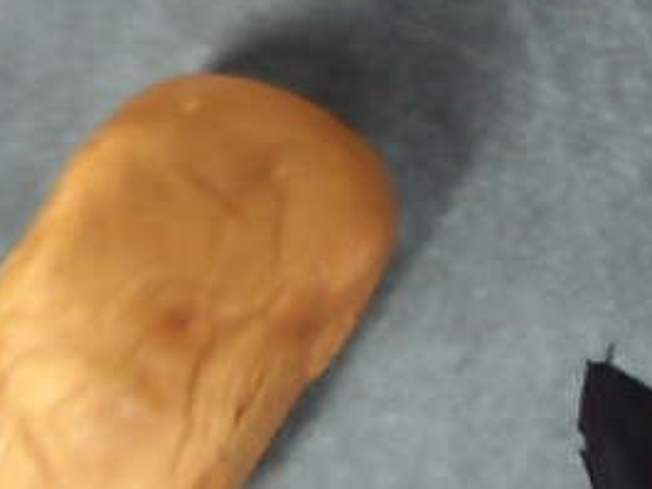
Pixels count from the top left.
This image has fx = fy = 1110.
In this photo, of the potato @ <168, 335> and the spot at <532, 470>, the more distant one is the spot at <532, 470>.
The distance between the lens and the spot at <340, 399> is 201 mm.
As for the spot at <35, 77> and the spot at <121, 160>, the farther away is the spot at <35, 77>.
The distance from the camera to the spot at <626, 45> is 183 mm.
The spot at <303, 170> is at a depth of 153 mm.
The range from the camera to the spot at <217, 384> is 152 mm.
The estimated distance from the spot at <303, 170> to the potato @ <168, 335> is 29 mm.
